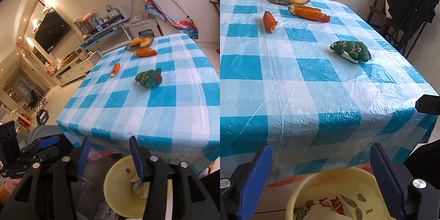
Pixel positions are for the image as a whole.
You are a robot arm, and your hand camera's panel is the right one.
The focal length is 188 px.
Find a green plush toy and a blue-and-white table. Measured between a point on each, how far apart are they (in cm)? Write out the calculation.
Green plush toy: pixel (350, 50), depth ≈ 30.6 cm
Blue-and-white table: pixel (248, 90), depth ≈ 19.9 cm
Offset in the image plane ≈ 15.0 cm
Depth offset = 30.6 - 19.9 = 10.7 cm
Distance = √(offset in the image plane² + depth offset²) = √(15.0² + 10.7²) = 18.4 cm
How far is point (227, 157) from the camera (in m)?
0.183
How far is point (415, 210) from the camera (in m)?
0.061
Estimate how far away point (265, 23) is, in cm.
32.1
